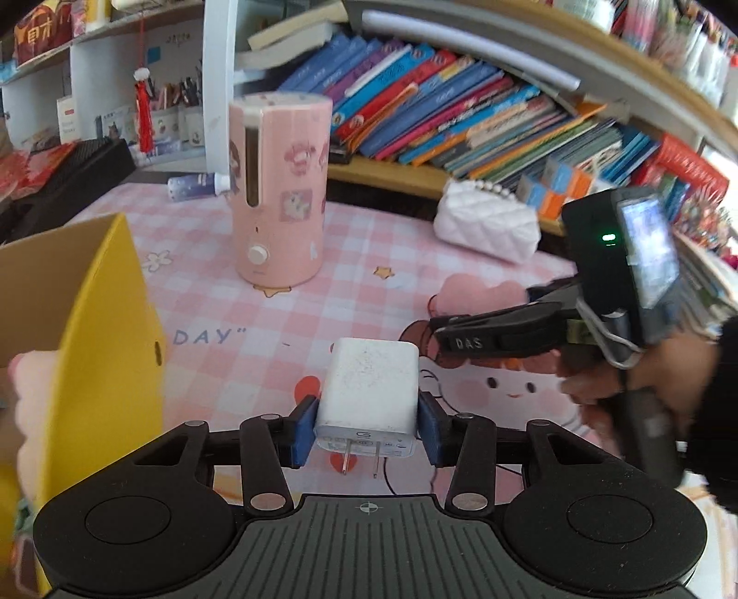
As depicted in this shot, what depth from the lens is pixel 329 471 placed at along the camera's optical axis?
0.196m

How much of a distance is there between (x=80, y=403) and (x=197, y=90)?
0.676 meters

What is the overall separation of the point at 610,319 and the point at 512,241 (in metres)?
0.256

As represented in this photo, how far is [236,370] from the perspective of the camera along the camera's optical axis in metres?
0.239

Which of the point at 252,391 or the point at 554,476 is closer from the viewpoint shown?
the point at 554,476

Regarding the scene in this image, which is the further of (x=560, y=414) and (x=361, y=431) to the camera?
(x=560, y=414)

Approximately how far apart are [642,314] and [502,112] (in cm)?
40.7

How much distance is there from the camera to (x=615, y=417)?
6.10 inches

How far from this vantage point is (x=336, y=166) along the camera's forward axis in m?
0.450

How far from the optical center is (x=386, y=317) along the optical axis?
0.301 m

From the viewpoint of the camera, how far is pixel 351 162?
1.518ft

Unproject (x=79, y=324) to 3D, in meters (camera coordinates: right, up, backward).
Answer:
(-0.121, -0.003, -0.105)

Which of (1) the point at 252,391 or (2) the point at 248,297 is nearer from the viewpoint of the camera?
(1) the point at 252,391

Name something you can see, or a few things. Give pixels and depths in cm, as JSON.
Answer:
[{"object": "white charger", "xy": [369, 392], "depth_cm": 13.4}]

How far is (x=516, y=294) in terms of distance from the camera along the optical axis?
0.820 ft

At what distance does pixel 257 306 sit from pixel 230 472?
5.83 inches

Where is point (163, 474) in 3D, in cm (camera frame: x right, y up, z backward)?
(-4.7, -3.6, -6.2)

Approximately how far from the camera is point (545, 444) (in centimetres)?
7.8
